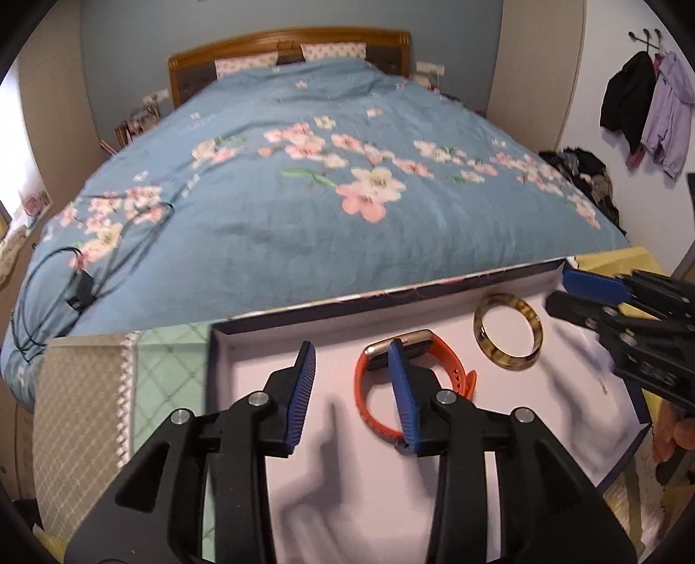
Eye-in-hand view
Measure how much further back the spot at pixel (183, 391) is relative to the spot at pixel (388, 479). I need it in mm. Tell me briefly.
I'd say 25mm.
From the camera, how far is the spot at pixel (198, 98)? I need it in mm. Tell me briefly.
Looks like 1072mm.
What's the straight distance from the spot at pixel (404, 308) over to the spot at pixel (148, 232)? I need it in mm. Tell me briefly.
Looks like 502mm.
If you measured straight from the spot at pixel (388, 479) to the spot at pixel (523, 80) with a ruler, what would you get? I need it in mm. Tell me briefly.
Somewhere around 2484mm.
